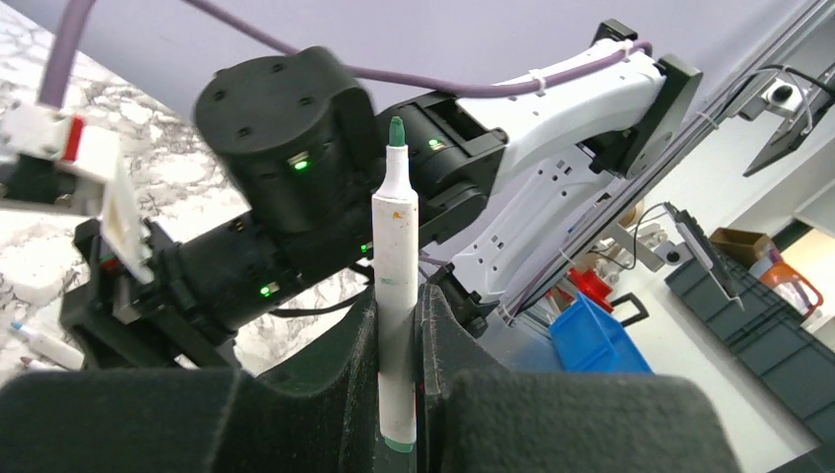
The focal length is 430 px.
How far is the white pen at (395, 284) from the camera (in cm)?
12.0
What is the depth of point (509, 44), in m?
0.674
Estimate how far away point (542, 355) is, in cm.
86.6
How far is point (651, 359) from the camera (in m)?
2.389
